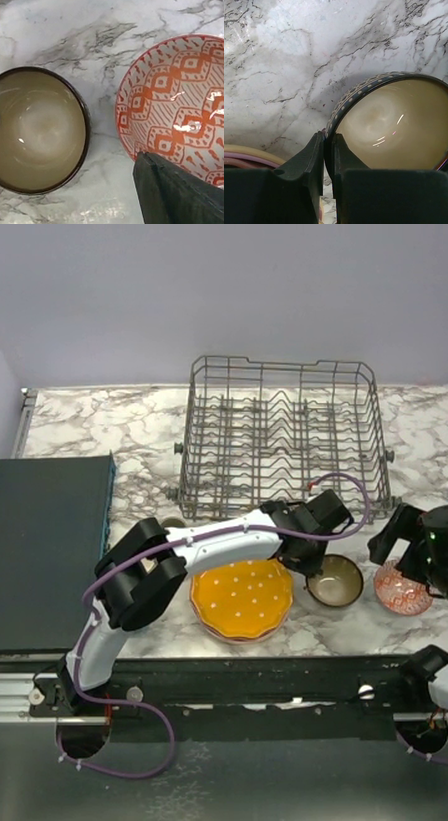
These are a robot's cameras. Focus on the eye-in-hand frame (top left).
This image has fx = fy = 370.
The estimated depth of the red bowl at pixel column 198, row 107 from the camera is 341 mm.
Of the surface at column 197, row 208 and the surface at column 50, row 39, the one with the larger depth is the surface at column 50, row 39.
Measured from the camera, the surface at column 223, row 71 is 323 mm away.
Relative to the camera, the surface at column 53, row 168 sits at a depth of 338 mm.
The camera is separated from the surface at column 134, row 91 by 322 mm.
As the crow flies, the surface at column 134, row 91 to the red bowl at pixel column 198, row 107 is 61 mm.
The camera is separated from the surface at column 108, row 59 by 361 mm.
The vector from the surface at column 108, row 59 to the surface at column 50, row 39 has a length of 64 mm.
